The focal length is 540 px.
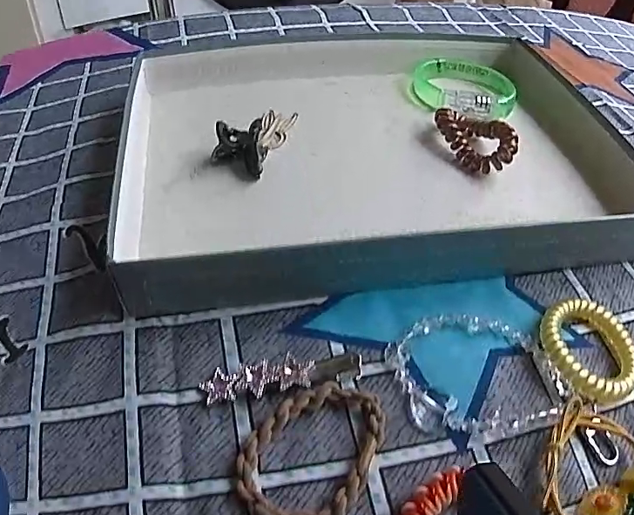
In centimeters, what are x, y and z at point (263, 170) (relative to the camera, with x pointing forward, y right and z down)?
(29.8, -2.9, -4.9)

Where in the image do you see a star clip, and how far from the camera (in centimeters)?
(268, 378), 20.1 centimeters

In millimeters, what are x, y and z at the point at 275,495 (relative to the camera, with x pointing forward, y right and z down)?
(176, -13, 83)

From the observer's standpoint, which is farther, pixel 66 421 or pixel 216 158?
pixel 216 158

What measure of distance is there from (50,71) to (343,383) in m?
0.385

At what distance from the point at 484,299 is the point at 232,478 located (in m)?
0.139

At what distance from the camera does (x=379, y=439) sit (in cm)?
18.7

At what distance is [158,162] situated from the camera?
0.306 m

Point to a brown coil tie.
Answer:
(477, 138)

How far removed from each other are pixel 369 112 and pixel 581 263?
16.5cm

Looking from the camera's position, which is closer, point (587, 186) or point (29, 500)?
point (29, 500)

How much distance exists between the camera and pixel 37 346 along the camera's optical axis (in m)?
0.216

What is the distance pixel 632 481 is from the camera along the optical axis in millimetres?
170

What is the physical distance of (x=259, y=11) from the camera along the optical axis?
0.480 metres

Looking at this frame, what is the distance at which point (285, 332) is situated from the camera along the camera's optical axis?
22.5cm

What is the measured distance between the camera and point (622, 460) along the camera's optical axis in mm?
187

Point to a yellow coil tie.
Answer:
(590, 346)

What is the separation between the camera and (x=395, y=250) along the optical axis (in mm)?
223

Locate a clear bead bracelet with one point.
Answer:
[451, 372]

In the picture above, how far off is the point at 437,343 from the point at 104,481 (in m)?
0.146

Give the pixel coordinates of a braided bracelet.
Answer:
(309,455)

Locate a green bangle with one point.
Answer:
(466,84)

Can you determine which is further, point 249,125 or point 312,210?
point 249,125
